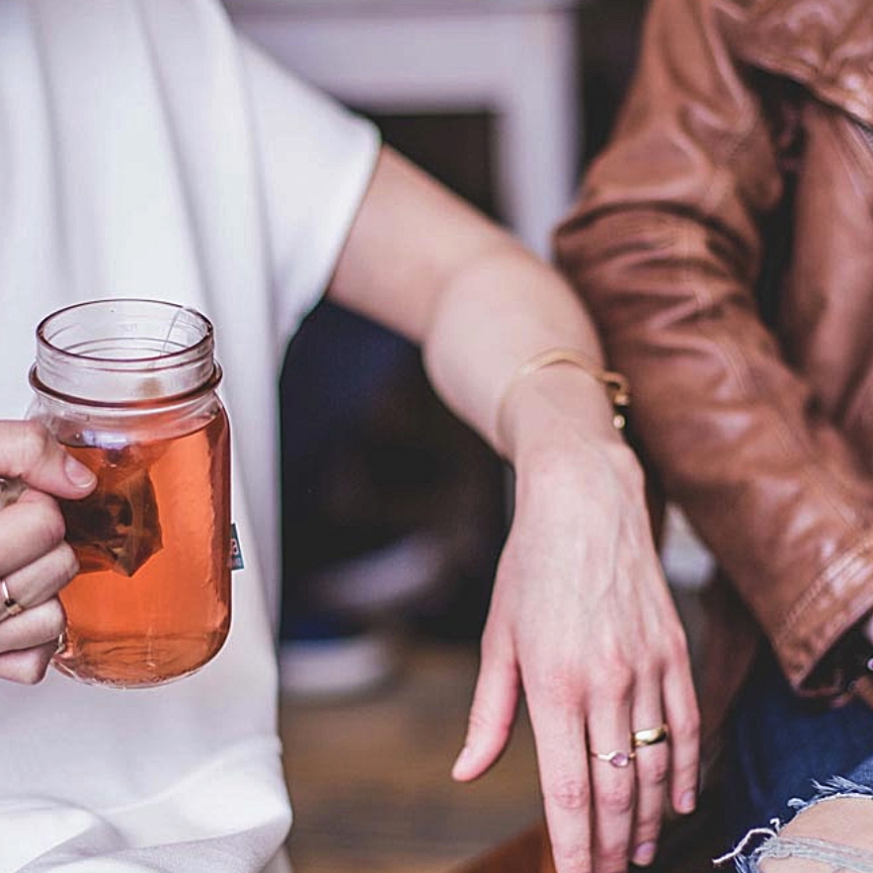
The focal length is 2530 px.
Operator: what is distance of the gold bangle bracelet at pixel (x=569, y=360) to the camera
I need it in centimeters.
Robot: 104.9
Operator: Jaw opening for the gold bangle bracelet at pixel (x=569, y=360) (centimeters)?
Robot: 5.2
